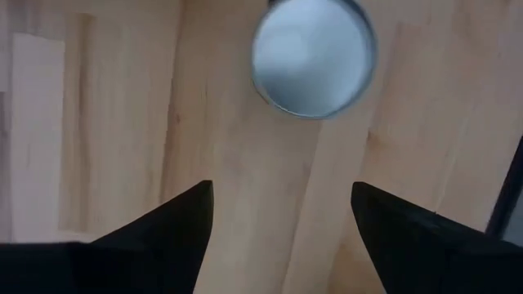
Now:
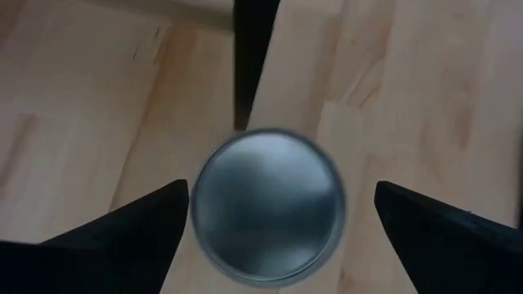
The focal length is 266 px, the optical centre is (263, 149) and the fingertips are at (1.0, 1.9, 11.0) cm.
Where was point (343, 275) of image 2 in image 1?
[370, 136]
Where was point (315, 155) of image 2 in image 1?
[349, 10]
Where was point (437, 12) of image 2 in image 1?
out of view
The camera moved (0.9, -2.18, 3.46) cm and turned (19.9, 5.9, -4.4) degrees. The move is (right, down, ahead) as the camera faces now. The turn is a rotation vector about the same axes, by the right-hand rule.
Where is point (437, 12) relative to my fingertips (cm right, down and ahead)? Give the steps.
Match in image 1: out of view, so can't triangulate
Depth ≈ 25.5 cm
Right of the camera ≈ 17.0 cm
Down from the camera ≈ -13.3 cm
From the fingertips = (right, down, depth) − fingertips = (17.0, -13.3, 25.5) − (1.0, 1.9, 11.0) = (16.0, -15.2, 14.5) cm
Between the fingers? no
